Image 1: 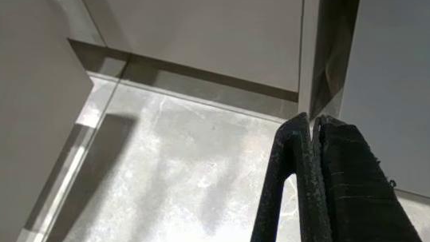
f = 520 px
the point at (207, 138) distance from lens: 87 centimeters.
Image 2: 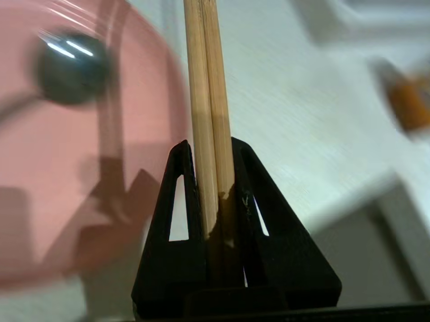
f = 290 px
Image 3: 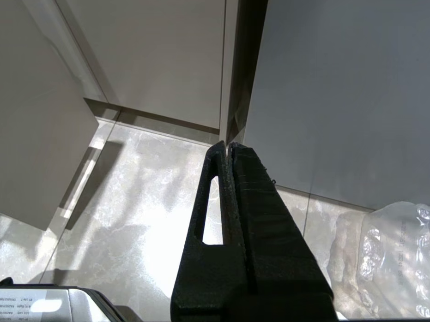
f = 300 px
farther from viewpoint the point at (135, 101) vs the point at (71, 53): The point at (135, 101).
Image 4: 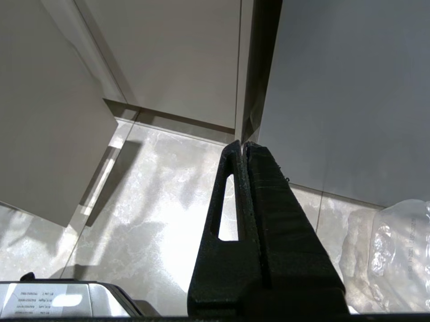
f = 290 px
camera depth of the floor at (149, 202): 81 centimeters.
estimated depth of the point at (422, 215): 66 centimeters.
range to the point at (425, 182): 58 centimeters.
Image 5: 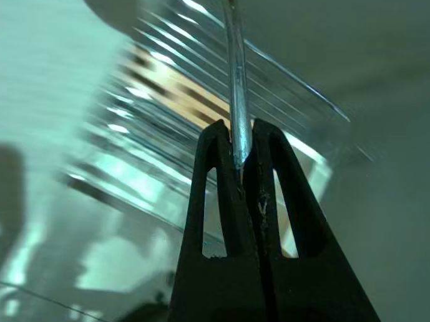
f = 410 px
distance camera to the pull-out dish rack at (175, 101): 47 centimeters.
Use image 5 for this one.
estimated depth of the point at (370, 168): 52 centimeters.
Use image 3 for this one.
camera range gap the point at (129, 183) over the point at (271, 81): 36 centimeters.
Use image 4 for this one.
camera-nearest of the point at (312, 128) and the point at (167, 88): The point at (312, 128).
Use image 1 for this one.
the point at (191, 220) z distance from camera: 81 centimeters.
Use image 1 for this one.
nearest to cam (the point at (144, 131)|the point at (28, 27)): The point at (28, 27).
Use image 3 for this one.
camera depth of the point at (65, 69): 60 centimeters.
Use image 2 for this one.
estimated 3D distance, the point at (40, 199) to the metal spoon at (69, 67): 9 centimeters.
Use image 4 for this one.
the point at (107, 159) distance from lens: 87 centimeters.
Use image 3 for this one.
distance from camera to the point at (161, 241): 76 centimeters.
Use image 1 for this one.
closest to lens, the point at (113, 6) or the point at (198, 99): The point at (113, 6).
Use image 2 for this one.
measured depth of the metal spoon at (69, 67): 18 centimeters.
